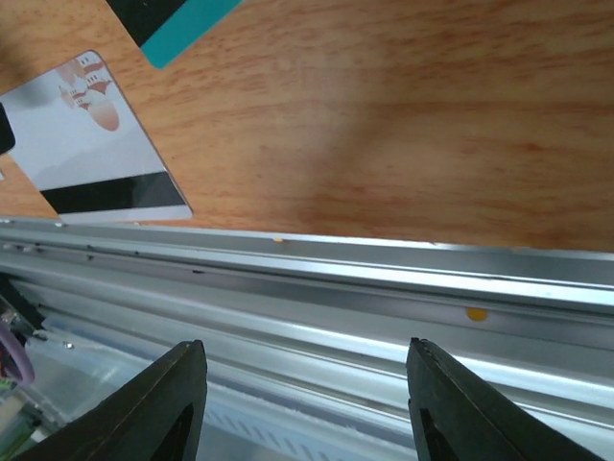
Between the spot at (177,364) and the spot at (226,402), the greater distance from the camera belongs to the spot at (226,402).
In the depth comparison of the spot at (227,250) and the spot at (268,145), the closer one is the spot at (268,145).
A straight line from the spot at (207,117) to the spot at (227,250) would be 8 centimetres long.
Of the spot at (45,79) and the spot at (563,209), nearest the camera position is the spot at (563,209).
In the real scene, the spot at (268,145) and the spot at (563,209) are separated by 6 centimetres, point to point.
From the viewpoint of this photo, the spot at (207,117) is 9 centimetres away.
